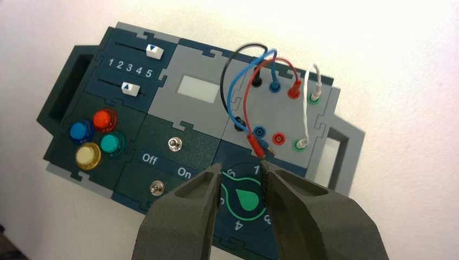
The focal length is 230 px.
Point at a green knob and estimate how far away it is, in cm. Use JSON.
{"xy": [247, 199], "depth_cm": 22.7}
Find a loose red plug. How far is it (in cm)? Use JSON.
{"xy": [256, 146], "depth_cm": 23.6}
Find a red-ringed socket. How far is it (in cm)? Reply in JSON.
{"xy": [279, 138], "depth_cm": 25.4}
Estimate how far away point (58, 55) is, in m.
0.433
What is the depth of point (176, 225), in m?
0.071
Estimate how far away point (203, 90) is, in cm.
28.1
